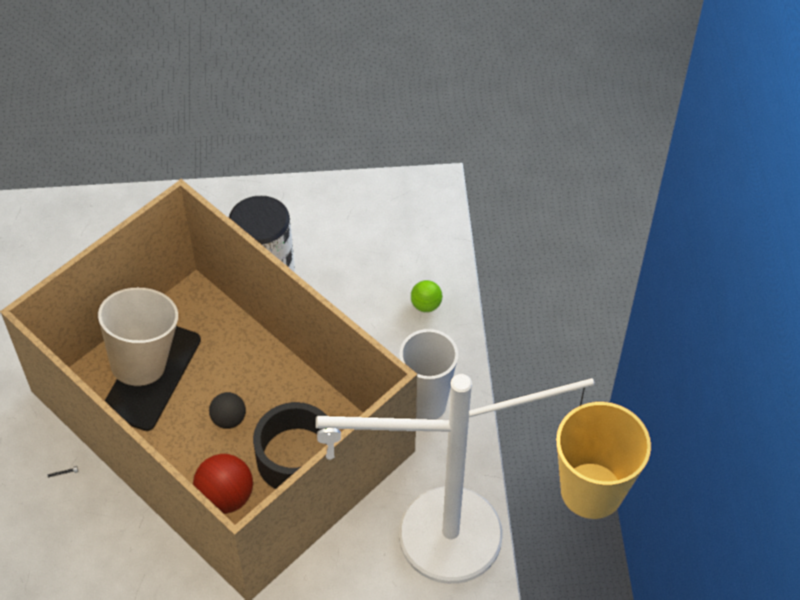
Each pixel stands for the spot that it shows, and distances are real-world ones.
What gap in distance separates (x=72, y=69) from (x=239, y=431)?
1586mm

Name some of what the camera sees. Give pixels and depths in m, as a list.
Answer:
- ball (426, 296): 1.791 m

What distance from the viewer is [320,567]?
1.63 meters

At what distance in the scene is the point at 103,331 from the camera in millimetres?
1681

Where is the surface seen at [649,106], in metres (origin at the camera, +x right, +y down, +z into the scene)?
(0.510, -0.396, 3.037)

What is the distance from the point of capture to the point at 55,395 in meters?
1.67

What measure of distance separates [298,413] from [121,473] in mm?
210

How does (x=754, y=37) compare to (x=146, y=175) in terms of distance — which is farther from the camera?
(x=146, y=175)

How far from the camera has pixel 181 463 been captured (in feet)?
5.57

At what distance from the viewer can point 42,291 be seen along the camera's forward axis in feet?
5.38

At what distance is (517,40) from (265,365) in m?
1.56

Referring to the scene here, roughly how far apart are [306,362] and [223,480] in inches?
8.42

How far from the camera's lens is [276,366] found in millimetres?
1773

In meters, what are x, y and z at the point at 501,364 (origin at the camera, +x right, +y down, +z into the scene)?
(0.183, 0.117, 2.684)

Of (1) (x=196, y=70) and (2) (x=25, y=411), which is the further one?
(1) (x=196, y=70)

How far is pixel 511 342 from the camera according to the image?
2711 mm

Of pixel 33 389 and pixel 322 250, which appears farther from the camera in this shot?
pixel 322 250

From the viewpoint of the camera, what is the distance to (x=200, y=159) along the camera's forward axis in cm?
295.4
